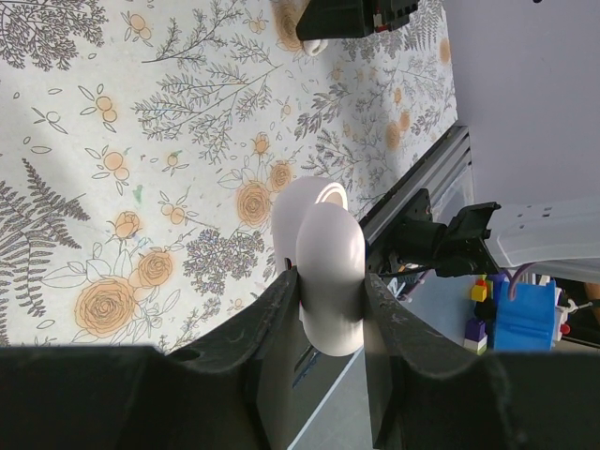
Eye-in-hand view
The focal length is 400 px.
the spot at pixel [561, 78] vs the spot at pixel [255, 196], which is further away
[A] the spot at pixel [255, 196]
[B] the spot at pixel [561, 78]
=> [B]
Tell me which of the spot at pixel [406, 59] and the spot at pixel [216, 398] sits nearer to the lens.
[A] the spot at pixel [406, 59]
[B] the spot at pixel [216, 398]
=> [B]
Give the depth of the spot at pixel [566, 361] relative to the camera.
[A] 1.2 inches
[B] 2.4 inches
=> [A]
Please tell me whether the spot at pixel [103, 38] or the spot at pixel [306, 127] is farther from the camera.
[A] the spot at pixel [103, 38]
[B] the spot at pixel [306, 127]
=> [B]
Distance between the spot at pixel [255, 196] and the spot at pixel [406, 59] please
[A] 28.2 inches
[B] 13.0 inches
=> [B]
